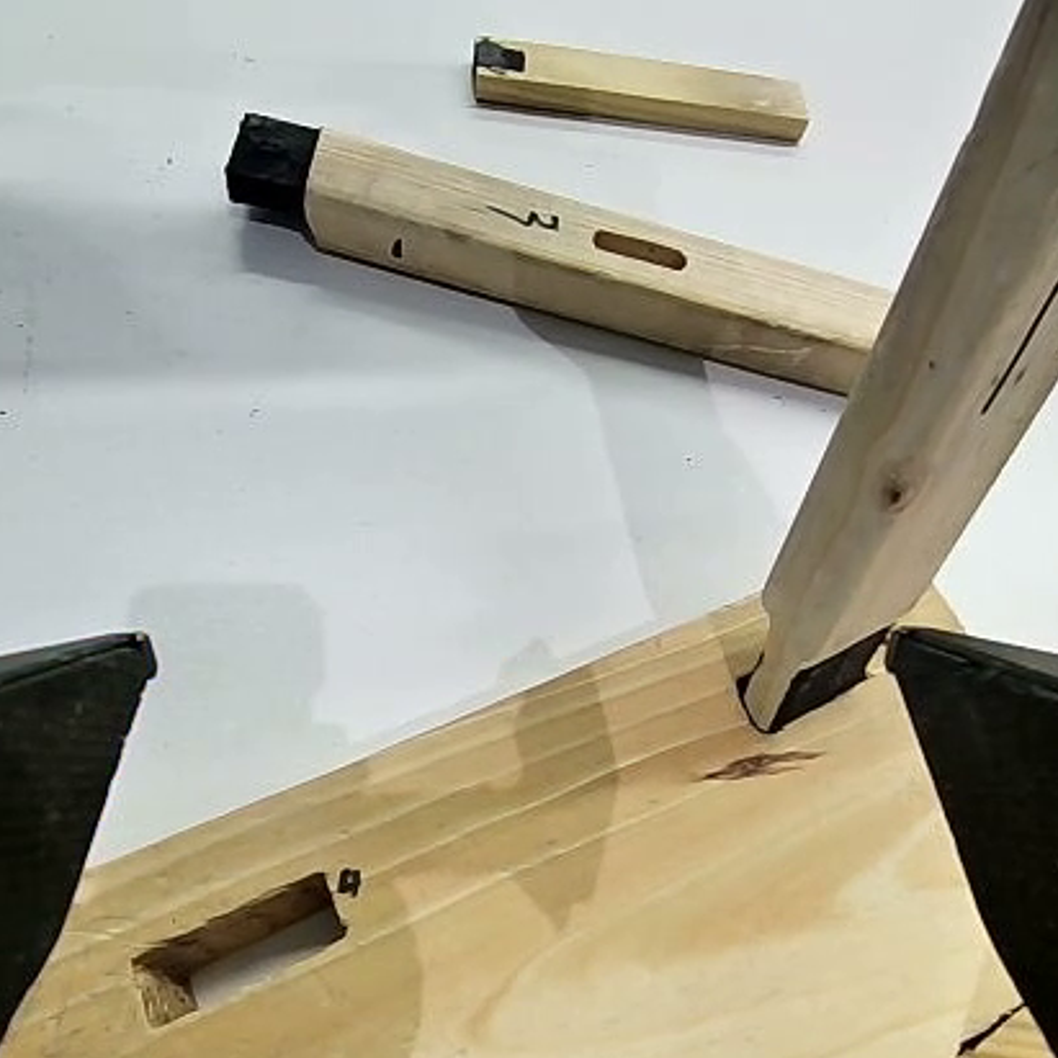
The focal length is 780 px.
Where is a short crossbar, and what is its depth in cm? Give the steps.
Pixel: (644, 91)
Endpoints: (471, 68), (805, 113)
Apparent size = √((805 − 471)² + (113 − 68)²) = 337 px
Physical size ≈ 13.5 cm
Distance from the camera = focal length × physical size ÷ apparent size = 780 × 13.5 ÷ 337 = 31.2 cm
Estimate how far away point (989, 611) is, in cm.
24.0
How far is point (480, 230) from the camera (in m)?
0.240
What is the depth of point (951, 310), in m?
0.117
